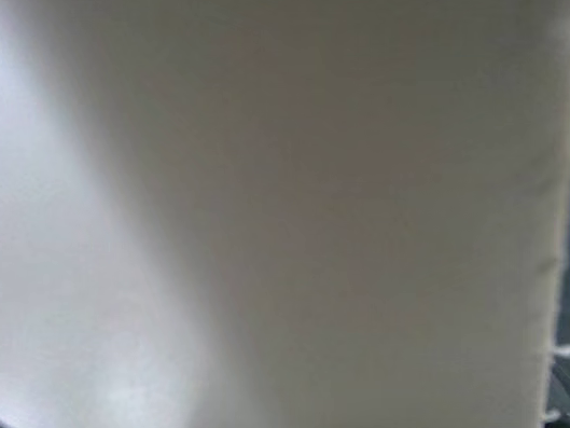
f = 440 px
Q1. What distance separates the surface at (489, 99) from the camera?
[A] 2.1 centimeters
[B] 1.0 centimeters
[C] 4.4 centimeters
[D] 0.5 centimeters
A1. [C]

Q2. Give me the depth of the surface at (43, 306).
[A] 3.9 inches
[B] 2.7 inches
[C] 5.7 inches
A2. [B]

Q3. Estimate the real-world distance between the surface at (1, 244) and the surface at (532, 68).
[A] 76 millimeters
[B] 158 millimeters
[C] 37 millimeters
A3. [A]

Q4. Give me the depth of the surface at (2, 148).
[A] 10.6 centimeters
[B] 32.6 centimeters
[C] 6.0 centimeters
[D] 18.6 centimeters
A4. [C]

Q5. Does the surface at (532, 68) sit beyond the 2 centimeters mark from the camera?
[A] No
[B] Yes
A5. [B]

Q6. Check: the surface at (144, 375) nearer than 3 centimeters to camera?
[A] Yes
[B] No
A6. [B]

